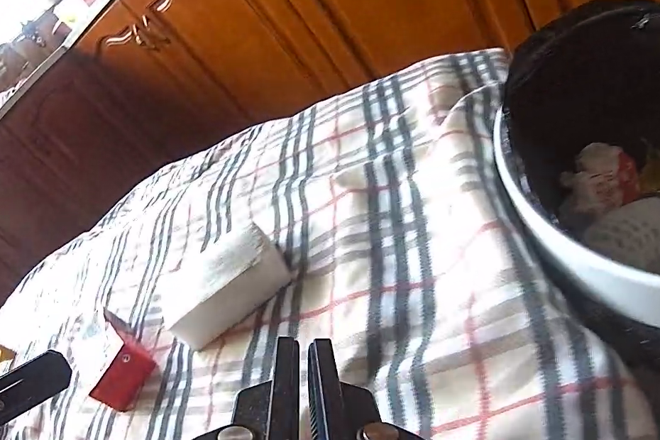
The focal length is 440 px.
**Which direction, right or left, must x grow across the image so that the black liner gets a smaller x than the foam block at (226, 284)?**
left

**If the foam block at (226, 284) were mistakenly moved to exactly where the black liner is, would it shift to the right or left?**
right

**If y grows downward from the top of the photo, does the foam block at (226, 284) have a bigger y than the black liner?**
yes

